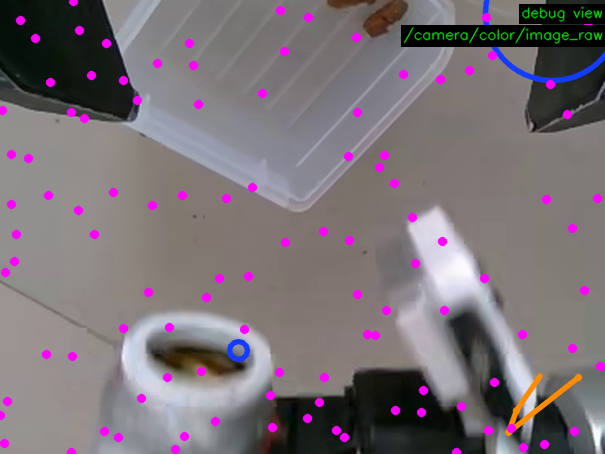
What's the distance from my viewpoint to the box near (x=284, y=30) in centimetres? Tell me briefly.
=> That's 27.6 centimeters.
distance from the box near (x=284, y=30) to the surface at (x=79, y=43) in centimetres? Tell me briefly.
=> Close to 19.6 centimeters.
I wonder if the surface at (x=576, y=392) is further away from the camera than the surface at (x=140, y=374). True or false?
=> true
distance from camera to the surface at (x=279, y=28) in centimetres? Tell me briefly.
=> About 27.5 centimeters.
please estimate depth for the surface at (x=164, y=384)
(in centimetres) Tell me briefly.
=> I'd say 15.4 centimeters.
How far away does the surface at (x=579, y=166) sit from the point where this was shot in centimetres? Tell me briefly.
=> About 33.3 centimeters from the camera.
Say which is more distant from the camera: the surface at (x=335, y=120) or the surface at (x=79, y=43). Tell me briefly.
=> The more distant is the surface at (x=335, y=120).
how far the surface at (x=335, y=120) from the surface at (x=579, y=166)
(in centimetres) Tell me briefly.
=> Around 13.7 centimeters.
